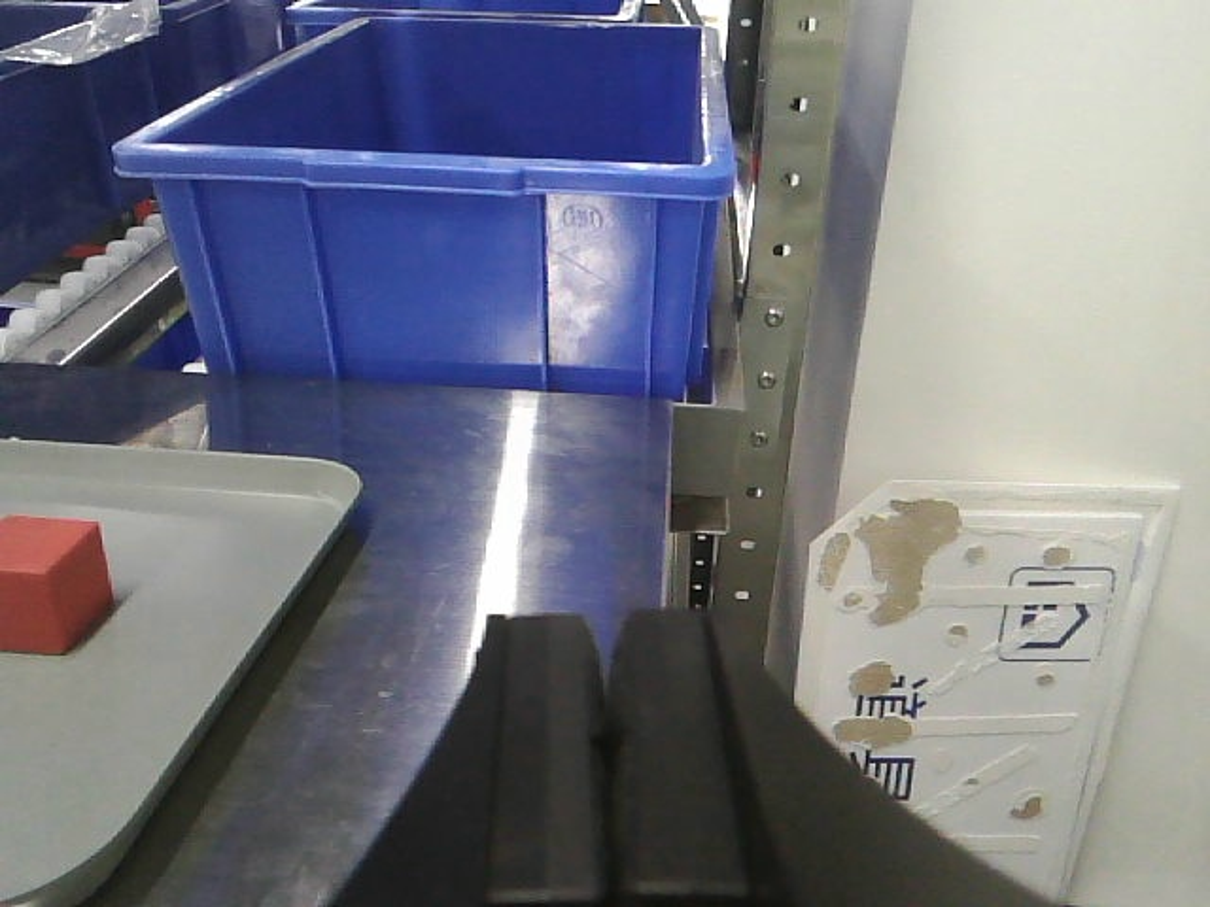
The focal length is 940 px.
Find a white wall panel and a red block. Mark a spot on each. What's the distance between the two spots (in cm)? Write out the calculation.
White wall panel: pixel (984, 660), depth ≈ 84.4 cm
Red block: pixel (48, 582), depth ≈ 31.7 cm
Offset across the image ≈ 54.9 cm
Depth offset = 84.4 - 31.7 = 52.7 cm
Straight-line distance = sqrt(offset across the image^2 + depth offset^2) = sqrt(54.9^2 + 52.7^2) = 76.1 cm
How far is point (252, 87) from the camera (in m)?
0.642
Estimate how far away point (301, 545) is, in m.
0.395
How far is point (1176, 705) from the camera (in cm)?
88.4
